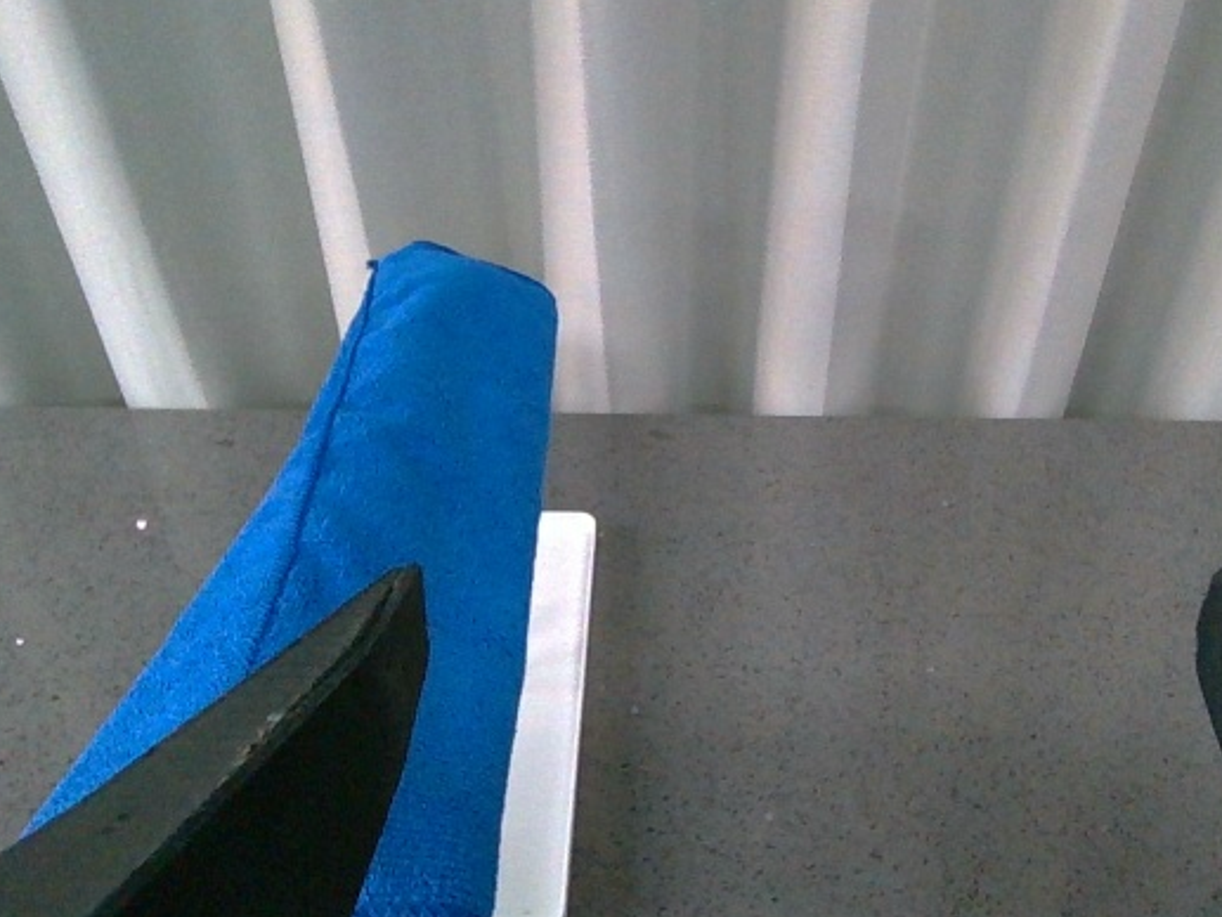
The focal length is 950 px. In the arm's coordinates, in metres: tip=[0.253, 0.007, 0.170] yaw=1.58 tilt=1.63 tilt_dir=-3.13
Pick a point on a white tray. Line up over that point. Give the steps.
White tray: at (542, 762)
Where the gripper would land: below the image
Error right in the image ~ -0.079 m
Error up in the image ~ 0.219 m
Image right, in the arm's axes = (cos(yaw), sin(yaw)) = (cos(1.58), sin(1.58)) = (-0.009, 1.000)
Image up, in the arm's axes = (-sin(yaw), cos(yaw)) = (-1.000, -0.009)
Move = error right * image right + error up * image up = -0.079 * (-0.009, 1.000) + 0.219 * (-1.000, -0.009) = (-0.218, -0.081) m
Goal = tip + move = (0.253, 0.007) + (-0.218, -0.081) = (0.035, -0.074) m
Distance to move = sqrt((-0.218)**2 + (-0.081)**2) = 0.233 m
Lined up already (within 0.02 m)? 0.233 >= 0.02, so no
